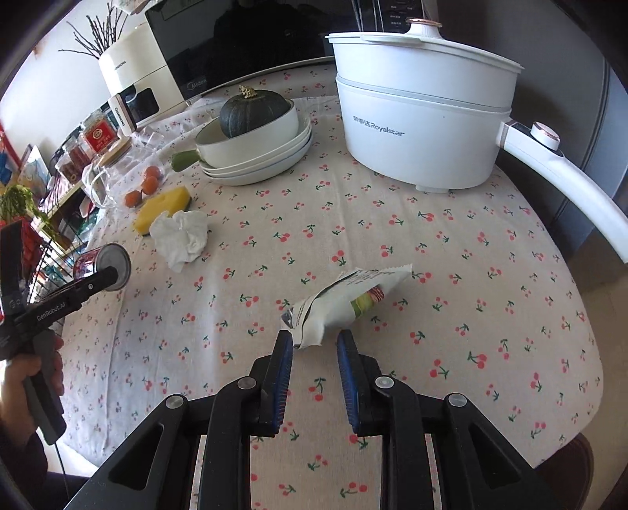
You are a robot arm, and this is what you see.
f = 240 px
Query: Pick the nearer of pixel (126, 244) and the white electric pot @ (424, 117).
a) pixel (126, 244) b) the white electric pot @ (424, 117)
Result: b
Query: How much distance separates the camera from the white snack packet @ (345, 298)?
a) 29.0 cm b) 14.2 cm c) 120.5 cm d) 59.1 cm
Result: b
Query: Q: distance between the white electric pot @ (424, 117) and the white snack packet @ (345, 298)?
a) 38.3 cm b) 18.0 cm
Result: b
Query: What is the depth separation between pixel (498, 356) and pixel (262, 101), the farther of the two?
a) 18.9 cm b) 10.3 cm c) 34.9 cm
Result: b
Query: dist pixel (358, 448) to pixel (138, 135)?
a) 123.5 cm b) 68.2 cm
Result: b
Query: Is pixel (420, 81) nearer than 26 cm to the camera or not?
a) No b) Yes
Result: b
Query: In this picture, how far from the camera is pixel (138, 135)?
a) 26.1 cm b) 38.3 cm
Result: b
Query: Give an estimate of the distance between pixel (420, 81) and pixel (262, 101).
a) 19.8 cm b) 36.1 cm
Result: a
